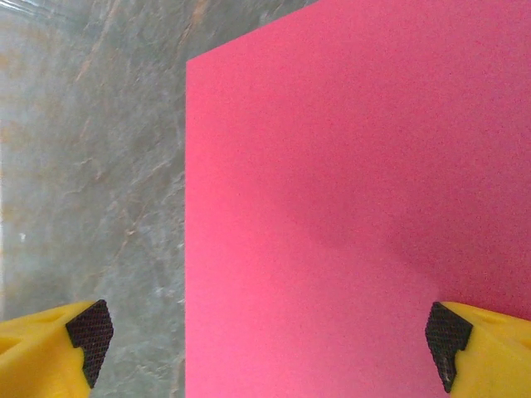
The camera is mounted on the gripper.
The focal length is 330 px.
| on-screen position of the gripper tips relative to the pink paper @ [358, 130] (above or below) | below |
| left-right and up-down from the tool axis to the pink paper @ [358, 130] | right: 3.1 cm; up: 4.4 cm |
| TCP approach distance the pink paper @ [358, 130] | 4.2 cm |
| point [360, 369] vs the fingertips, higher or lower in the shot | lower |
